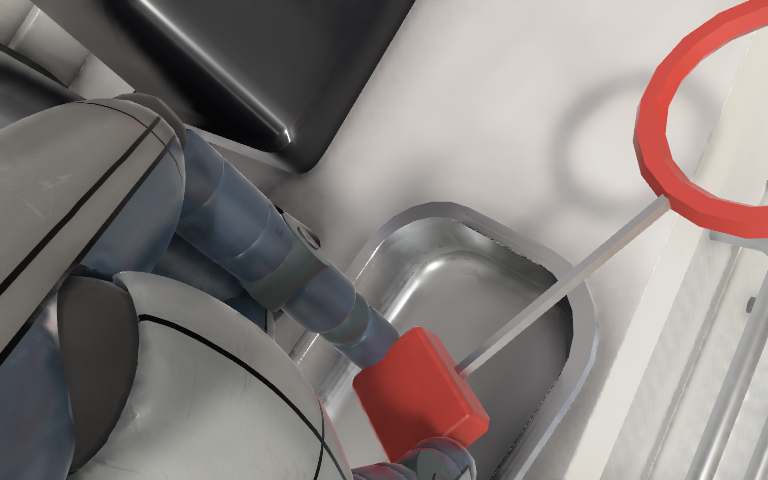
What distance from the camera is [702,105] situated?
10.74 inches

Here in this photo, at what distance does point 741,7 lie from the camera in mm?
171

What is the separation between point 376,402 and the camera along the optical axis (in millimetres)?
174

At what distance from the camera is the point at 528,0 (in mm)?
346

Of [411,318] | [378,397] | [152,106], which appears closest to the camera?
[152,106]

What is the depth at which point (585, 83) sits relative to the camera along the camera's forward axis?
1.007 feet

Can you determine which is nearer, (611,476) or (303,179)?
(611,476)

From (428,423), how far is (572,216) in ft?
0.473

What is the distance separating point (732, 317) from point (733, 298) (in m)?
0.013

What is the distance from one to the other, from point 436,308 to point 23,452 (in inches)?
9.36

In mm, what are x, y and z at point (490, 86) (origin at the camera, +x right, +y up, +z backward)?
(49, 71, -336)

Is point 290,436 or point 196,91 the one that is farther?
point 196,91

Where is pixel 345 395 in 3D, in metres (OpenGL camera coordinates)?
(-0.016, -0.064, -0.301)

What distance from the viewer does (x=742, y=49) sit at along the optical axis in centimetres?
27.4

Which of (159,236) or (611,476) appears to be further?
(611,476)

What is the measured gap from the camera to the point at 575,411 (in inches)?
9.84

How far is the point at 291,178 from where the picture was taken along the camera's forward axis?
38.7 centimetres

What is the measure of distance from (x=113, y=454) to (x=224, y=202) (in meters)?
0.067

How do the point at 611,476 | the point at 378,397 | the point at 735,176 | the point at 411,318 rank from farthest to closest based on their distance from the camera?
the point at 735,176
the point at 611,476
the point at 411,318
the point at 378,397

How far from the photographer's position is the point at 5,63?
287 millimetres

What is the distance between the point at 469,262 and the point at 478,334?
0.030 meters

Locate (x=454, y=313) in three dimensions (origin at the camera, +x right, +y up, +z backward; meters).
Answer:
(0.028, -0.029, -0.290)
